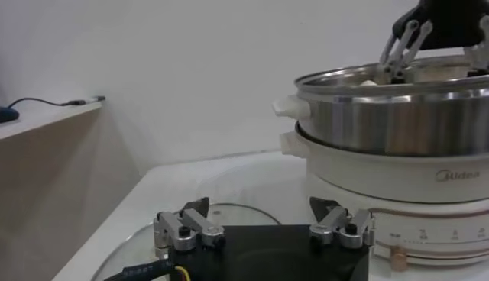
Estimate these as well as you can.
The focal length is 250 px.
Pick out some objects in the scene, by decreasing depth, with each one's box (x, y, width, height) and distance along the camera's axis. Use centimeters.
- dark blue computer mouse: [0, 107, 19, 16], 47.8 cm
- white electric cooker: [280, 131, 209, 137], 26.6 cm
- stainless steel steamer pot: [295, 56, 194, 101], 22.7 cm

